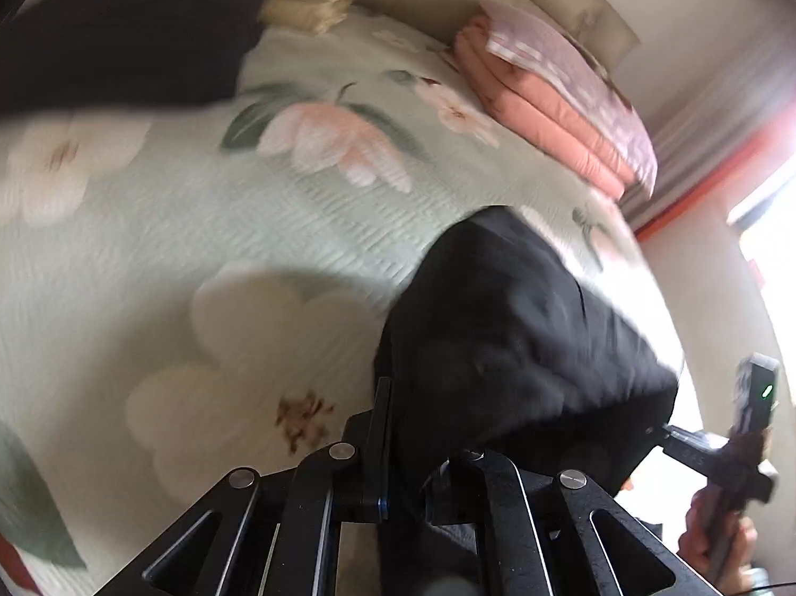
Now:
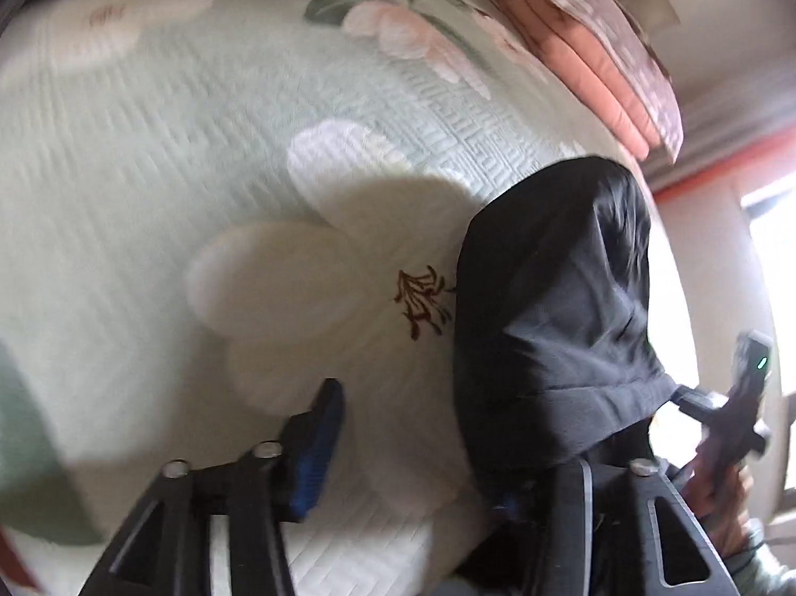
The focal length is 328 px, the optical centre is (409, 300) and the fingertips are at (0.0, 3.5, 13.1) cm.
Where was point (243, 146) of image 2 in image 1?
[154, 305]
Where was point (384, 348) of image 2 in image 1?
[266, 460]
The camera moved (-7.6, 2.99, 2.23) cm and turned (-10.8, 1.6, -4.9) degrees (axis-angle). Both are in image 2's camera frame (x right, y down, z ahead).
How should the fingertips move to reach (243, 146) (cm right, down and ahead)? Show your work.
Same point in image 1: (154, 305)
Lens distortion: too large to triangulate
Depth ≈ 11.9 cm
Right of the camera ≈ -7.3 cm
Down from the camera ≈ -6.8 cm
Offset = (right, down, depth) - fingertips = (-7.3, -6.8, 11.9) - (0.0, 3.5, 13.1) = (-7.3, -10.3, -1.2) cm
Is that point where the fingertips would close? no
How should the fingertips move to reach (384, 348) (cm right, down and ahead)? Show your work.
Same point in image 1: (266, 460)
Lens distortion: too large to triangulate
Depth ≈ 13.1 cm
Right of the camera = (x - centre x) * depth / focal length = (384 - 409) * 13.1 / 328 = -1.0 cm
Down from the camera = (y - centre y) * depth / focal length = (348 - 300) * 13.1 / 328 = 1.9 cm
Offset = (right, down, depth) - fingertips = (-1.0, 1.9, 13.1) - (0.0, 3.5, 13.1) = (-1.0, -1.6, 0.0) cm
Is that point where the fingertips would close? maybe
